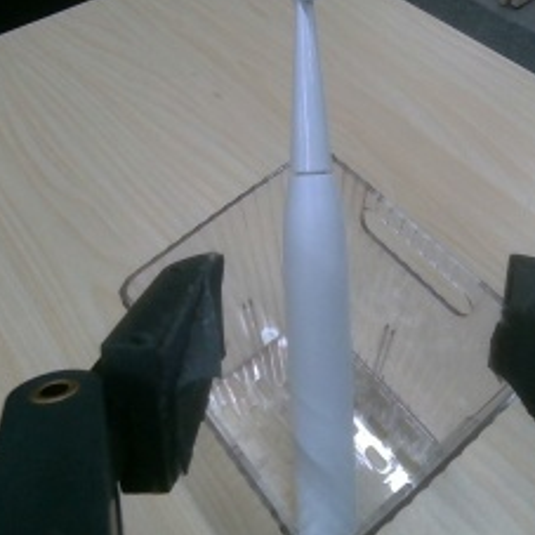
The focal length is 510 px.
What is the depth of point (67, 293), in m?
0.293
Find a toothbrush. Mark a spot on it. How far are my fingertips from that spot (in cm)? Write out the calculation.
Where the fingertips would meet: pixel (355, 284), depth ≈ 11.2 cm
Toothbrush: pixel (316, 293), depth ≈ 18.2 cm
Ahead = object depth − fingertip depth = 18.2 − 11.2 = 7.0 cm
Right of the fingertips ≈ -0.8 cm
Down from the fingertips ≈ 0.7 cm
Straight-line distance = √(ahead² + right² + down²) = √(7.0² + (-0.8)² + 0.7²) = 7.1 cm
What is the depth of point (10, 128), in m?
0.370
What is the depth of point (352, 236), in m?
0.208
